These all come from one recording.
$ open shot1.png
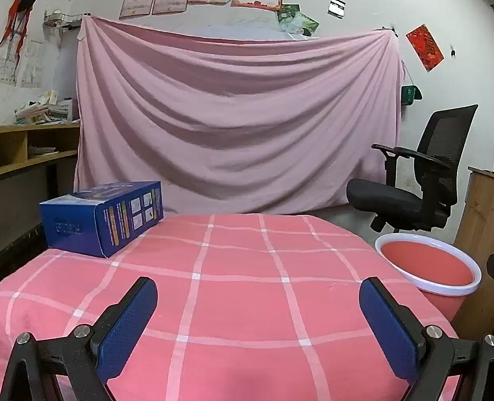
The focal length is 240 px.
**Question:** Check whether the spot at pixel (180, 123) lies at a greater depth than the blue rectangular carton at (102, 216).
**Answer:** Yes

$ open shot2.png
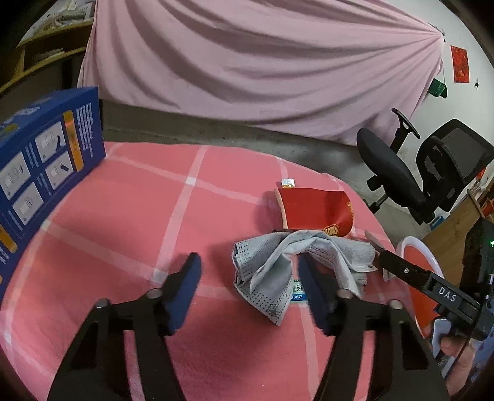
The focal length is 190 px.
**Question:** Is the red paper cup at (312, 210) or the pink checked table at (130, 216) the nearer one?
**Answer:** The pink checked table

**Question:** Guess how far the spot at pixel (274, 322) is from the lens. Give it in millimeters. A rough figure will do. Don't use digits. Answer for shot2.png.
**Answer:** One hundred seven millimetres

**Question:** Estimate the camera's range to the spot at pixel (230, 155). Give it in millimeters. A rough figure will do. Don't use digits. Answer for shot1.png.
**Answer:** One thousand one hundred ninety-four millimetres

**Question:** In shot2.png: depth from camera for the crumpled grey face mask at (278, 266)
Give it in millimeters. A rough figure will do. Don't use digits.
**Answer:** One hundred twenty-four millimetres

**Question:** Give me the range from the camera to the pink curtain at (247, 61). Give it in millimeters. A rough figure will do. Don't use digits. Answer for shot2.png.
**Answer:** Six hundred forty-four millimetres

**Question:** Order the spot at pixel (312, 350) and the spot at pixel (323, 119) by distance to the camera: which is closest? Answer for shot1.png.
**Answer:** The spot at pixel (312, 350)

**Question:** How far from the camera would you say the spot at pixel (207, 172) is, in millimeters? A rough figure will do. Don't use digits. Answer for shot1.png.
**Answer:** One thousand one hundred eighty-one millimetres

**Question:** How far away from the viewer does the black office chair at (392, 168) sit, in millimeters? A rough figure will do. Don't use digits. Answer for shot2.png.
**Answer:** Five hundred fourteen millimetres

